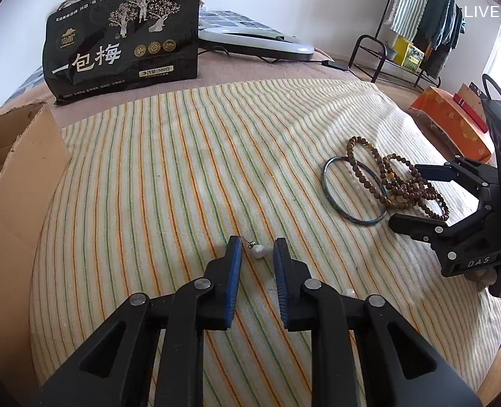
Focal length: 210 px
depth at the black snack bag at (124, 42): 17 centimetres
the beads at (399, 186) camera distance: 17 centimetres
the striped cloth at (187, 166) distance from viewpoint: 15 centimetres
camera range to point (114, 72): 19 centimetres
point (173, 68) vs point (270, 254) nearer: Point (270, 254)
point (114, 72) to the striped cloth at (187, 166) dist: 19 centimetres
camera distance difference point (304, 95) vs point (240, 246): 13 centimetres
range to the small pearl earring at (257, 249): 12 centimetres
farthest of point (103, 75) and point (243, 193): Point (103, 75)
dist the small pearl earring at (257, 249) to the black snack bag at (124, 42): 29 centimetres
